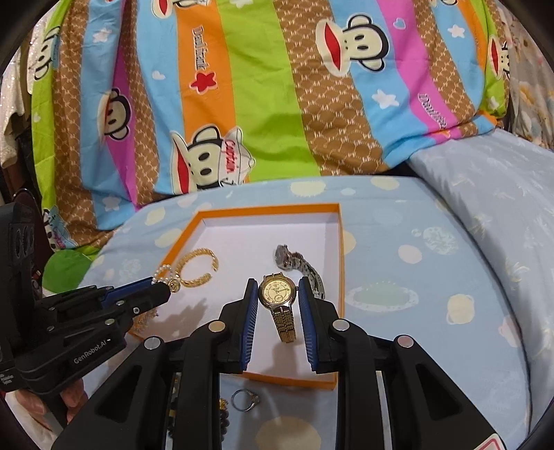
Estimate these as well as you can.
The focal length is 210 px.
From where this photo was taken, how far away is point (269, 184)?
39.6 cm

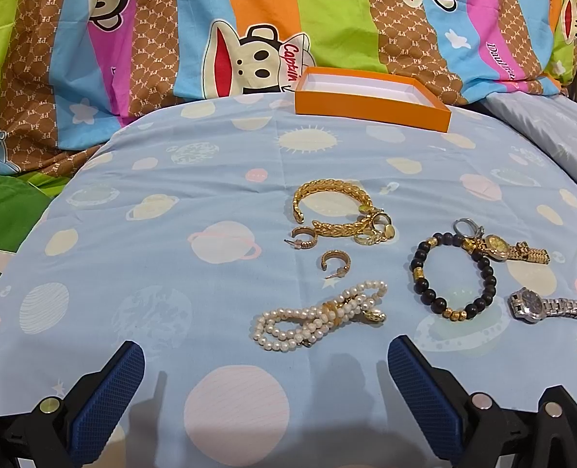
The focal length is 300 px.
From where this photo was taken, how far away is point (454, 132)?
34.2 cm

